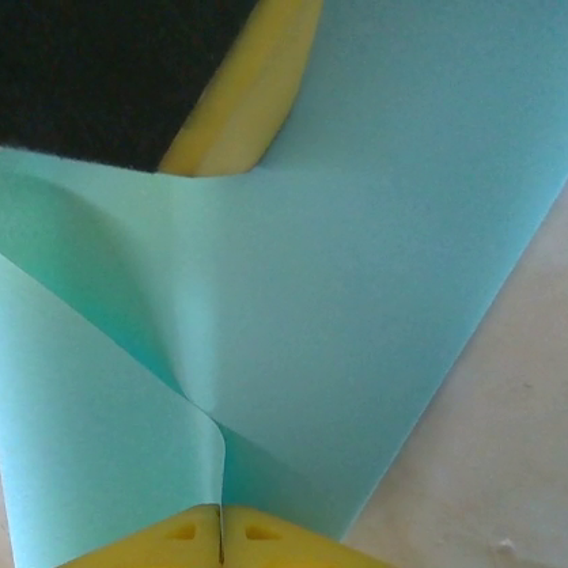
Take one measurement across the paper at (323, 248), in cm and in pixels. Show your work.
Physical span ≈ 7.4 cm
Endpoints: (303, 87), (358, 510)
Span in the image = √((358 − 303)² + (510 − 87)²) = 427 px
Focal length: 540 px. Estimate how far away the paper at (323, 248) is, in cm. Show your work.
Distance from the camera = focal length × physical span ÷ span in the image = 540 × 7.4 ÷ 427 = 9.4 cm
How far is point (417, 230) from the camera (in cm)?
8.7
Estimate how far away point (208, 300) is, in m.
0.100
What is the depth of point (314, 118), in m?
0.094
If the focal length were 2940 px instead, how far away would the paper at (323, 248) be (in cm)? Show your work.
Distance from the camera = focal length × physical span ÷ span in the image = 2940 × 7.4 ÷ 427 = 51.0 cm
